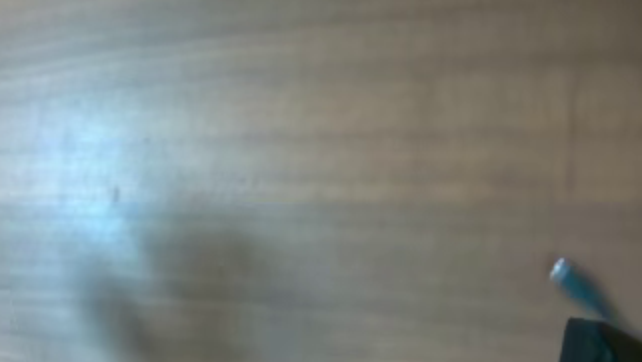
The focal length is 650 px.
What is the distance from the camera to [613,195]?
467 mm

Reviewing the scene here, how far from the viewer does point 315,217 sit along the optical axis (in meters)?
0.523

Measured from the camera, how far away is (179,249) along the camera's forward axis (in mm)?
549

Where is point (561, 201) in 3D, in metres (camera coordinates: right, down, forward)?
(0.167, 0.013, 0.475)

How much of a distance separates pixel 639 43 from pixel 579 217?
13.5cm

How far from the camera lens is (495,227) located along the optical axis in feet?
1.587

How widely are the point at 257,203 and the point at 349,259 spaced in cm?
9.0

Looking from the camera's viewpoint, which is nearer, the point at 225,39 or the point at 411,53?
the point at 411,53

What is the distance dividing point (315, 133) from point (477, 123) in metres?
0.128

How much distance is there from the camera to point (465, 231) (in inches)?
19.24

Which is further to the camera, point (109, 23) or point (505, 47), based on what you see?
point (109, 23)

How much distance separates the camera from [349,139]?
528 mm

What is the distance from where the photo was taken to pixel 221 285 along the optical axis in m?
0.532

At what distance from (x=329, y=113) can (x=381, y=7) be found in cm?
10.1

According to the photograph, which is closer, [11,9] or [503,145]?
[503,145]

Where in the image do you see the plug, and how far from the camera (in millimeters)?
[563, 279], 465 millimeters

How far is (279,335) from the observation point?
1.675 ft

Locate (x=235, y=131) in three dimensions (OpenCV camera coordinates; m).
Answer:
(-0.075, -0.044, 0.558)
